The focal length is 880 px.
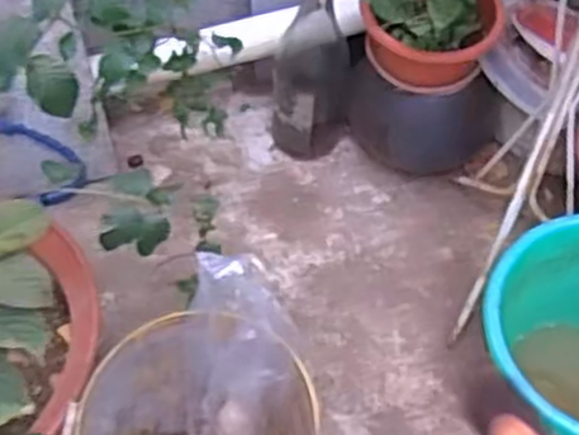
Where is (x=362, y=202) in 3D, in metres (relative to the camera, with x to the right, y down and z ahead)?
(0.130, -0.028, 1.553)

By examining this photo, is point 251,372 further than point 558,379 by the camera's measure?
No

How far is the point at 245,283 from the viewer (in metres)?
1.045

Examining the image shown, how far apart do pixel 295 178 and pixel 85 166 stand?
1.202ft

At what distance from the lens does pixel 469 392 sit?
1.384 metres

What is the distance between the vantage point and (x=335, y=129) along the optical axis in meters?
1.571

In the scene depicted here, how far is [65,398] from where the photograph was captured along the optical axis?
1079mm

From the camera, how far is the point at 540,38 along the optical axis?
1.354 metres

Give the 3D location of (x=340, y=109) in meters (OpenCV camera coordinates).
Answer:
(0.088, -0.186, 1.504)

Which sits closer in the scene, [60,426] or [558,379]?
[60,426]

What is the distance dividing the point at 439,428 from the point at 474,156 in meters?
0.489

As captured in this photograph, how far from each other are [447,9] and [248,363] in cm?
53.2

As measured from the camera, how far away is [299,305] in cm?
143.2

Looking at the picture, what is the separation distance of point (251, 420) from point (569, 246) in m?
0.512

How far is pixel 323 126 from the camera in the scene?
1.530 metres

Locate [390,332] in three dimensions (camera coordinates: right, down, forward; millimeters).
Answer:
(164, 184, 1439)

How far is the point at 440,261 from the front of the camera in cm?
147.4

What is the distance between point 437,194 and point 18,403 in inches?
41.86

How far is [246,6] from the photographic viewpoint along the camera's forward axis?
5.102 feet

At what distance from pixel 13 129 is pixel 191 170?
316mm
